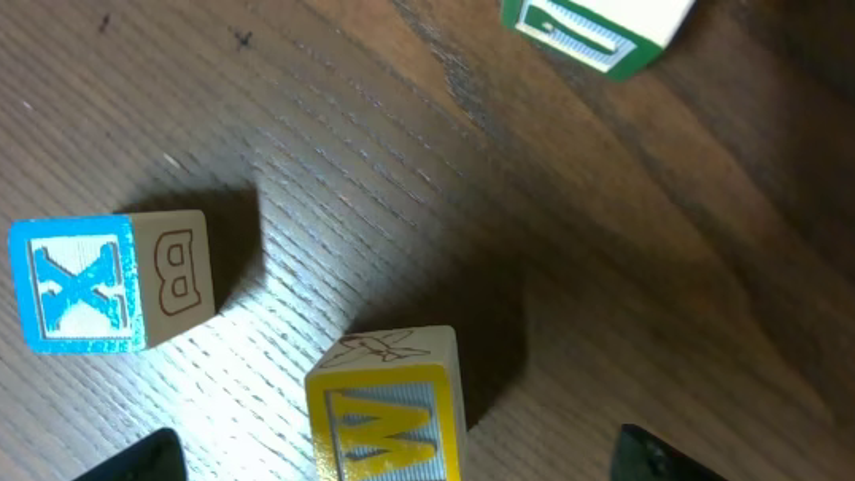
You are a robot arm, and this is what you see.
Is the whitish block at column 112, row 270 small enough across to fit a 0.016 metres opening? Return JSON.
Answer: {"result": false}
